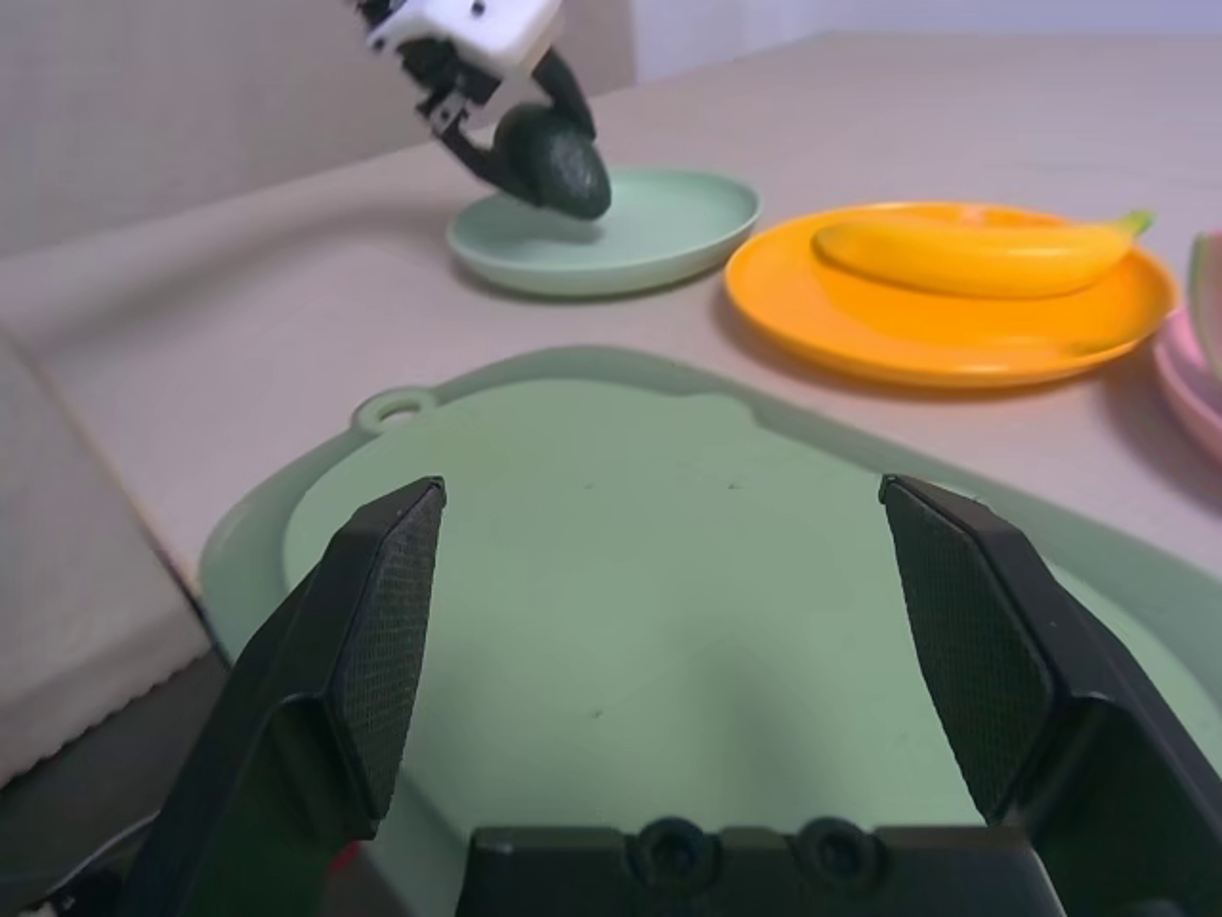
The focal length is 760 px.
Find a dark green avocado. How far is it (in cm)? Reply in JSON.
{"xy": [545, 148], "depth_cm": 39.9}
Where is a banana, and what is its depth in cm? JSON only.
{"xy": [1016, 262], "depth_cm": 35.2}
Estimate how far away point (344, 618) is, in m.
0.09
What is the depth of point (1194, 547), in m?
0.23
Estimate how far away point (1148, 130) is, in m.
0.54
